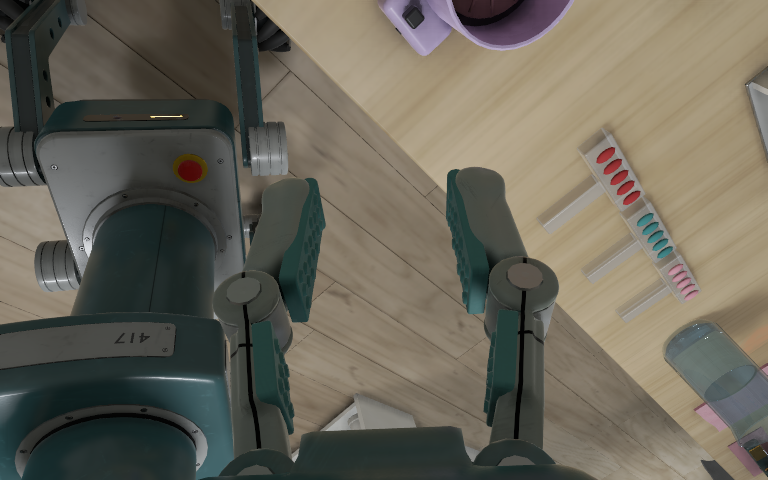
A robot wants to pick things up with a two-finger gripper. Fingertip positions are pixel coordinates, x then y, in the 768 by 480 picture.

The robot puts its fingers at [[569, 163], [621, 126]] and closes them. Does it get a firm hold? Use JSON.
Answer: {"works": true}

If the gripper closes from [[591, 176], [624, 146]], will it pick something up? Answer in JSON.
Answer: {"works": false, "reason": "misses"}

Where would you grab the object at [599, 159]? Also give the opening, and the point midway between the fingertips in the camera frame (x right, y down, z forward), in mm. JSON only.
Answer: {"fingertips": [[580, 163], [613, 133]], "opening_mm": 40, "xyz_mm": [202, -87, 472]}

